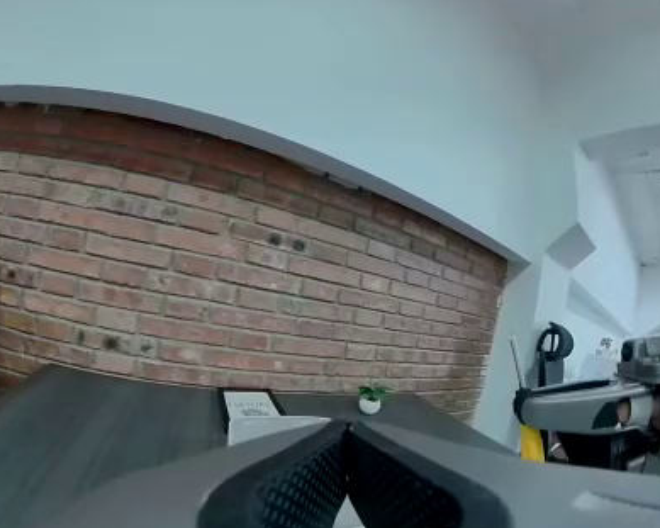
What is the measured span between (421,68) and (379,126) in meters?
0.35

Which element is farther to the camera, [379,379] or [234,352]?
[379,379]

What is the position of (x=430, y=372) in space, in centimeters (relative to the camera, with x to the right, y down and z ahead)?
(39.9, 42.7, 91.6)

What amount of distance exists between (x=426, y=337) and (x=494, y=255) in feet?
1.82

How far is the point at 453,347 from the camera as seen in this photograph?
97.3cm

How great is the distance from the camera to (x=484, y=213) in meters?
0.86

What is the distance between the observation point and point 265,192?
2.293ft

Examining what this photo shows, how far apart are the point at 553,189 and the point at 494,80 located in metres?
0.57

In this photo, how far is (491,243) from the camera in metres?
0.93

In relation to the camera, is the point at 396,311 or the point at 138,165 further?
the point at 396,311

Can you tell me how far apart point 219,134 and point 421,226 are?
70.5cm

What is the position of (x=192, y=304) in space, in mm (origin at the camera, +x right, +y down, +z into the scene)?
(-354, 97, 615)

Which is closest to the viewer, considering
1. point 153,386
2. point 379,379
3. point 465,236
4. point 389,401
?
point 153,386

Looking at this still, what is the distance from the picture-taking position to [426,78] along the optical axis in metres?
0.77

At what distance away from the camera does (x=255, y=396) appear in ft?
2.00

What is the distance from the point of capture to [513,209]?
0.94 m

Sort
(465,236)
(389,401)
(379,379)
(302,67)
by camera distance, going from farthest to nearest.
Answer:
1. (465,236)
2. (379,379)
3. (389,401)
4. (302,67)

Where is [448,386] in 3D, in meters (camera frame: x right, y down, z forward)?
(0.514, 0.521, 0.960)

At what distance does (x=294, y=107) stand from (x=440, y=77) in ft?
1.95

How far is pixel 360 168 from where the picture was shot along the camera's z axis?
0.66 meters

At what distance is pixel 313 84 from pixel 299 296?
575mm

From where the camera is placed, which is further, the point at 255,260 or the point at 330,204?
the point at 330,204

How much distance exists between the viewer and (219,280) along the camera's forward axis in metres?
0.65
